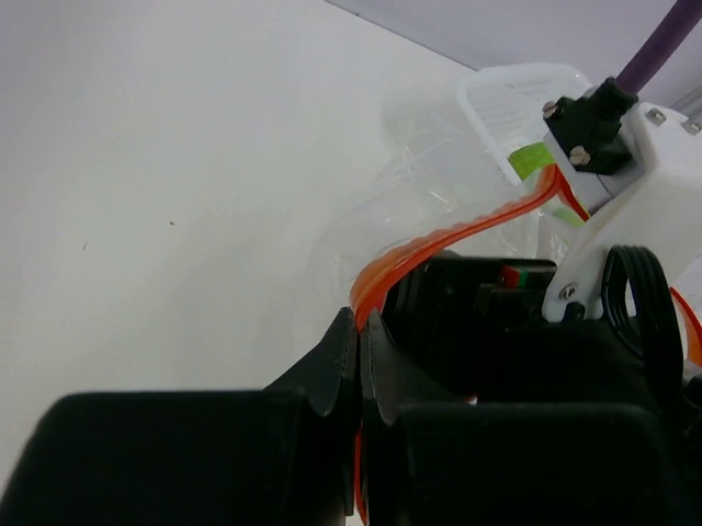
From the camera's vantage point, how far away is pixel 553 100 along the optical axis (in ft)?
1.894

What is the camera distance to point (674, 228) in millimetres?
126

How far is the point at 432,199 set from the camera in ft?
1.635

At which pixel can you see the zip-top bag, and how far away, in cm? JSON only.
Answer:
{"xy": [411, 208], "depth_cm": 47.8}

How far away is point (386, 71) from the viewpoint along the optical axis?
0.566 meters

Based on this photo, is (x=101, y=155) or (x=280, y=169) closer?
(x=101, y=155)

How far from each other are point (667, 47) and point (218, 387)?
0.316m

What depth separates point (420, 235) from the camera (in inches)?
18.42

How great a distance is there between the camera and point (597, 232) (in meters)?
0.126

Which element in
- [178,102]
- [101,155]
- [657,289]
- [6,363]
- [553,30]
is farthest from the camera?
[553,30]

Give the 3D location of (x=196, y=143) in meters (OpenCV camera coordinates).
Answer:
(-0.150, -0.114, 0.401)

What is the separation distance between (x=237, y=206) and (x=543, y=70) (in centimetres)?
41.1

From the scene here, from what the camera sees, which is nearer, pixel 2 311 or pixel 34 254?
pixel 2 311

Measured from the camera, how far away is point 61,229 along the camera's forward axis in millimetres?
321

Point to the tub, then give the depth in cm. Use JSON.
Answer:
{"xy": [516, 93], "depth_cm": 52.2}

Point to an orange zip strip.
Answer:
(439, 236)

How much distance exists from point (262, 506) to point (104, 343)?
324 millimetres

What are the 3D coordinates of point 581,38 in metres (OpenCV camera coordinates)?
(0.334, -0.333, 0.628)

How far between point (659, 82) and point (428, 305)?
31.44 inches

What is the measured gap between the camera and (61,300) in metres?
0.301
